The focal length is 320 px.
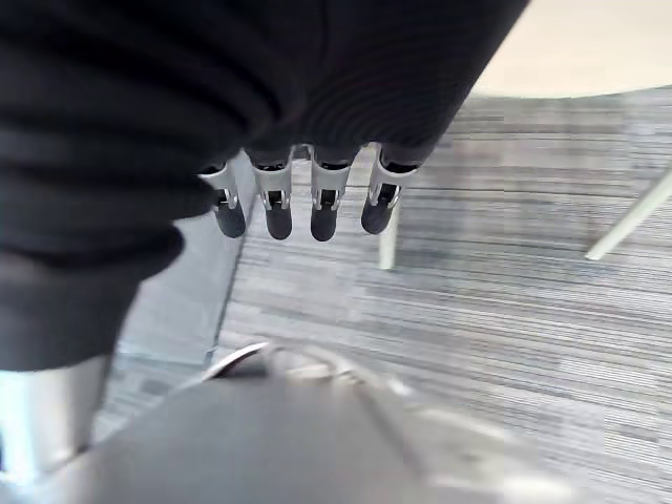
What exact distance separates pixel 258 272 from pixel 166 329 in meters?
0.199

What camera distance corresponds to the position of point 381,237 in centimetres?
61.9

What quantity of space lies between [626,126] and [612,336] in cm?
41.9

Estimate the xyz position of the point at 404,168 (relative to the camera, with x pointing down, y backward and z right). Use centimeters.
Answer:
(-3.3, -10.9, 2.7)

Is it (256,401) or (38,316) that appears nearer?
(38,316)

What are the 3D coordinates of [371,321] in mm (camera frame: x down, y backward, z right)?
(106, -579, 81)

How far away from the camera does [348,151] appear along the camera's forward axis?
0.292ft

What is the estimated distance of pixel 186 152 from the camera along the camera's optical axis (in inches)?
2.17

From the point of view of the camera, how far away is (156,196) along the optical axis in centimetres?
5.6

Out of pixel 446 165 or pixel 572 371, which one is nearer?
pixel 572 371

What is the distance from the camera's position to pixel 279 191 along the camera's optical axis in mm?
129

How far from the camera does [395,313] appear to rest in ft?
1.888

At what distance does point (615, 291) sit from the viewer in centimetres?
51.7

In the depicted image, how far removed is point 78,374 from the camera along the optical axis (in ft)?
0.237

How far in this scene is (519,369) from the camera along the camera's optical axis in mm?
507

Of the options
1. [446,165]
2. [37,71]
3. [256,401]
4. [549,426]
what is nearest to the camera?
[37,71]

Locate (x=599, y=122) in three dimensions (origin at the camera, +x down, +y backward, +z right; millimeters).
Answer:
(-278, -621, 538)

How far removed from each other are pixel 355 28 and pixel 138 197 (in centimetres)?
4.5

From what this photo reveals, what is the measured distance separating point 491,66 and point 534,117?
546 millimetres

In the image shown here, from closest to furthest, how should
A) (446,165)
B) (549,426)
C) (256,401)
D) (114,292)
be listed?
(114,292)
(256,401)
(549,426)
(446,165)

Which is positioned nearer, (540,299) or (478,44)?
(478,44)

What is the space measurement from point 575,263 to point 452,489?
1.795 feet

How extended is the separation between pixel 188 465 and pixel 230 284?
0.608m
